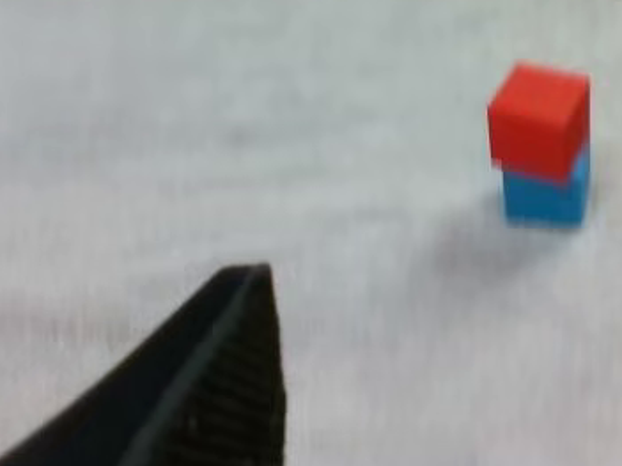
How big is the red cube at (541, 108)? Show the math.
Actual span ≈ 5.3 cm
Endpoints: (525, 175), (551, 70)
Apparent span = √((551 - 525)² + (175 - 70)²) = 108 px
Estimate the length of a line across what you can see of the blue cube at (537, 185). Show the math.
Actual span ≈ 4.2 cm
Endpoints: (504, 185), (589, 185)
Apparent span = 589 - 504 = 85 px
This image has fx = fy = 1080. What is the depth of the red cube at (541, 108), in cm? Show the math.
Depth = focal length × actual span / apparent span = 1080 × 5.3 / 108 = 53.0 cm
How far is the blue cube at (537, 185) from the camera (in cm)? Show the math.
Depth = focal length × actual span / apparent span = 1080 × 4.2 / 85 = 53.4 cm
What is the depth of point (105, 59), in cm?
70.4
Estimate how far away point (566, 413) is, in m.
0.461
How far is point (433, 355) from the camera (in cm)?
49.0
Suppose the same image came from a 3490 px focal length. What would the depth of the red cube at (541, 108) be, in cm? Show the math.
Depth = focal length × actual span / apparent span = 3490 × 5.3 / 108 = 171.3 cm
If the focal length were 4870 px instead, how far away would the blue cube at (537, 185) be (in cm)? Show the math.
Depth = focal length × actual span / apparent span = 4870 × 4.2 / 85 = 240.6 cm
